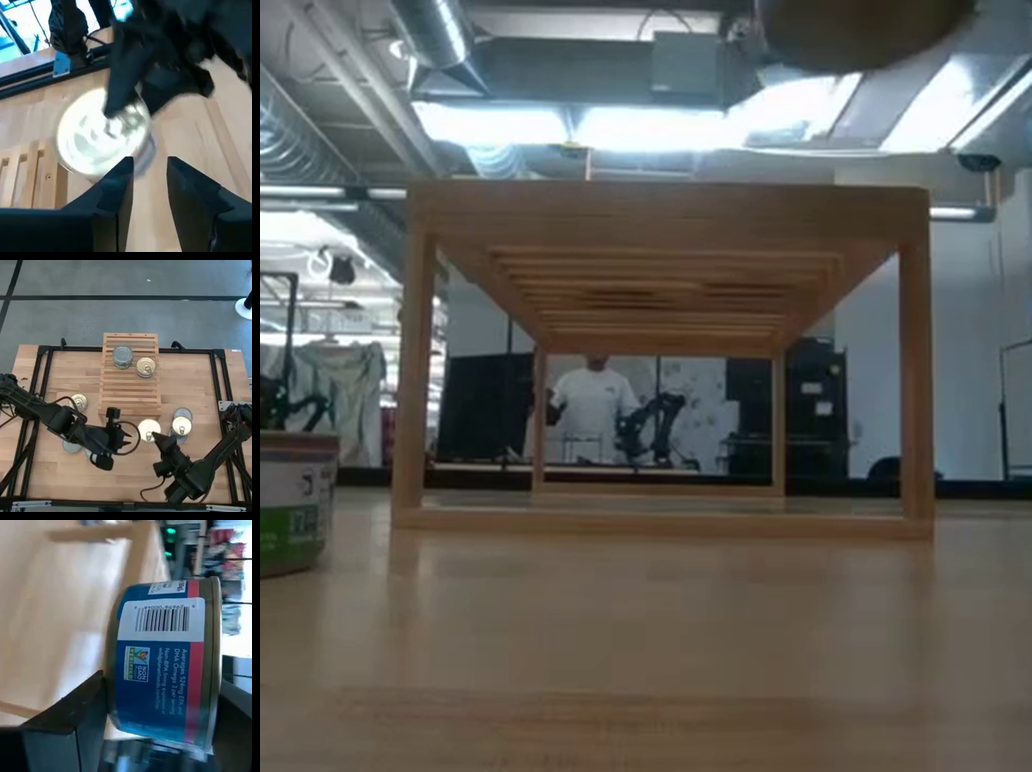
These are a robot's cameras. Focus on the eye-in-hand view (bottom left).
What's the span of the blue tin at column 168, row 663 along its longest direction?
The object referred to as the blue tin at column 168, row 663 is roughly 67 mm long.

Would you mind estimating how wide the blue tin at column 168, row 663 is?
In reality, the blue tin at column 168, row 663 is 43 mm wide.

